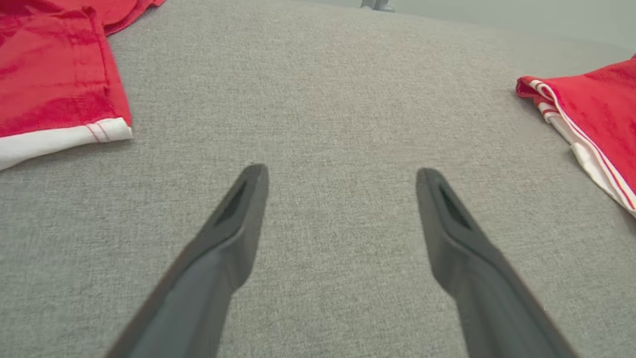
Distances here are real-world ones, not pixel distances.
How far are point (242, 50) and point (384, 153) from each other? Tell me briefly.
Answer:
5.9 inches
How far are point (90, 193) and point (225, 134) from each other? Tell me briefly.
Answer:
3.2 inches
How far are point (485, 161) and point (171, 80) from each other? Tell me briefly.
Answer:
9.3 inches
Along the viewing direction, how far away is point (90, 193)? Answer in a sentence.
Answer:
The camera is 7.7 inches from point (90, 193).
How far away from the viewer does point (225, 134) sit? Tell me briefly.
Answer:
Approximately 9.3 inches.
